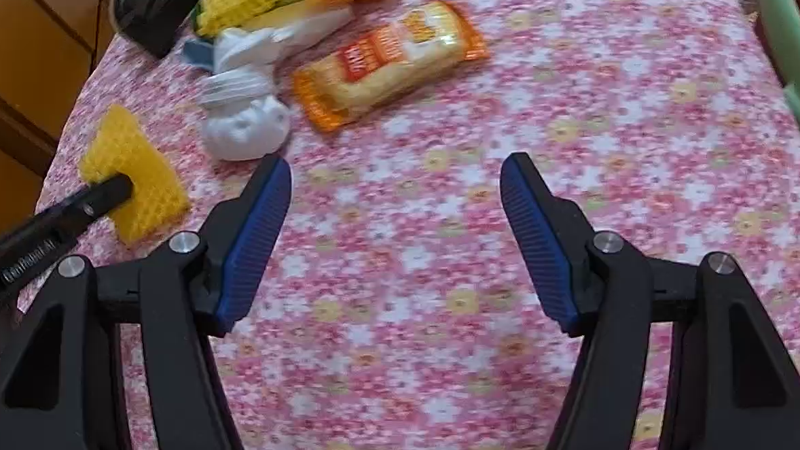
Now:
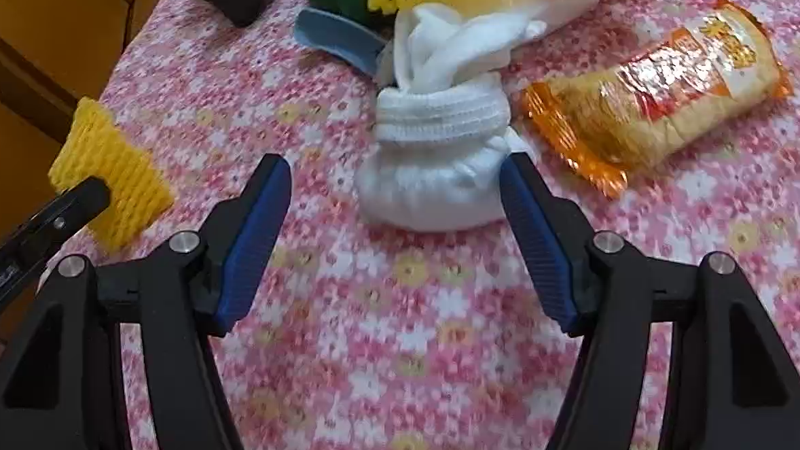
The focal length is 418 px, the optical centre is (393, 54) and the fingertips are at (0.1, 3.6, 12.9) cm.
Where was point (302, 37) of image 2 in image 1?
[186, 58]
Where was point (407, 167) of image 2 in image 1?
[214, 118]
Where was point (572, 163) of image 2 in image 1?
[313, 114]
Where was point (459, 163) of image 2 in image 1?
[236, 115]
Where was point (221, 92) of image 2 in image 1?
[144, 102]
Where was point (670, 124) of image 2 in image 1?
[363, 84]
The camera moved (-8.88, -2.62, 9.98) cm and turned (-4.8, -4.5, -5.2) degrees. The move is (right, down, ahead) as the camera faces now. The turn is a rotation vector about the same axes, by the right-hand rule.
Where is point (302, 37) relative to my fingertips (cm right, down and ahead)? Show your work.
Match in image 1: (186, 58)
Lens distortion: too large to triangulate
Estimated depth: about 20.4 cm
Right of the camera = (x - centre x) * depth / focal length = (302 - 393) * 20.4 / 418 = -4.4 cm
Down from the camera = (y - centre y) * depth / focal length = (37 - 54) * 20.4 / 418 = -0.8 cm
From the fingertips = (right, down, depth) - fingertips = (-4.4, -0.8, 20.4) - (0.1, 3.6, 12.9) = (-4.5, -4.4, 7.5) cm
Between the fingers? no
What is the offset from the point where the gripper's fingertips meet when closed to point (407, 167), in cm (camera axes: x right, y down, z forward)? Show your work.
Match in image 1: (214, 118)
Lens distortion: too large to triangulate
Estimated depth: about 12.6 cm
Right of the camera = (x - centre x) * depth / focal length = (407 - 393) * 12.6 / 418 = 0.4 cm
Down from the camera = (y - centre y) * depth / focal length = (167 - 54) * 12.6 / 418 = 3.4 cm
From the fingertips = (right, down, depth) - fingertips = (0.4, 3.4, 12.6) - (0.1, 3.6, 12.9) = (0.3, -0.2, -0.3) cm
Between the fingers? yes
